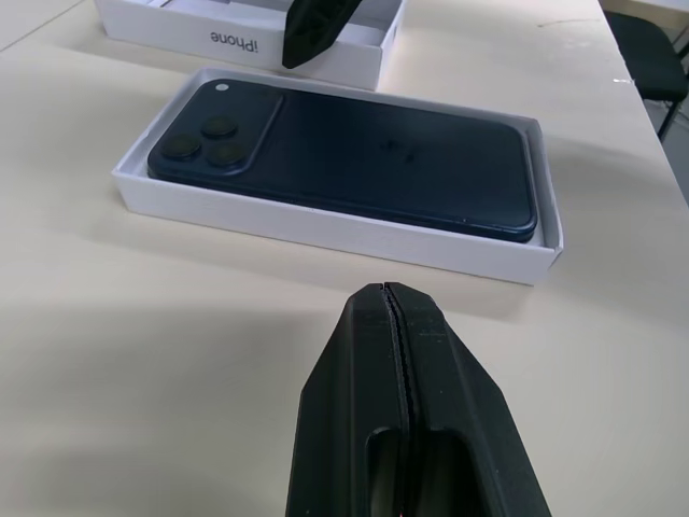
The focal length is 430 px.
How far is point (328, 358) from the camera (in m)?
0.071
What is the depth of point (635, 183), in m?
0.226
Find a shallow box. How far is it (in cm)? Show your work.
Position in the image: (324, 224)
Edges: (145, 131), (556, 206)
Apparent size = sqrt((556 - 145)**2 + (206 - 131)**2) = 418 px
Actual size ~ 17.1 cm
Distance = focal length * actual size / apparent size = 430 * 17.1 / 418 = 17.6 cm
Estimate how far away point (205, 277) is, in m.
0.160
